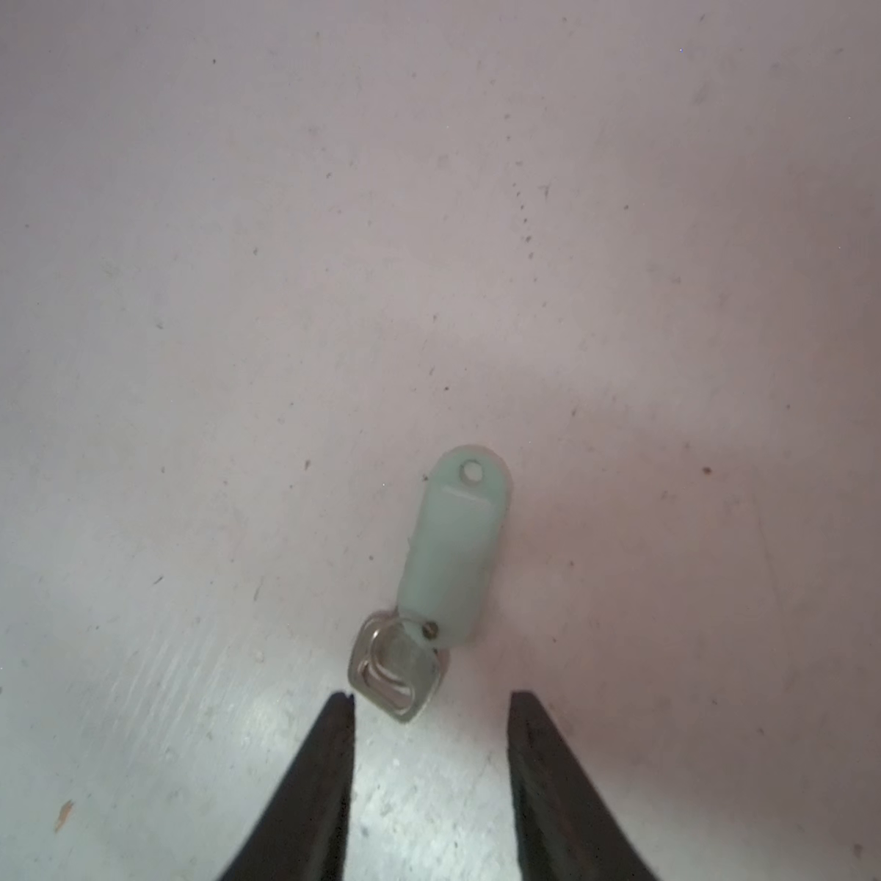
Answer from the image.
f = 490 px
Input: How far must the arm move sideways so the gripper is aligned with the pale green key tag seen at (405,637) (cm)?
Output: left by 0.4 centimeters
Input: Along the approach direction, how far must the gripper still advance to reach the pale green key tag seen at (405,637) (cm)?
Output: around 3.5 centimeters
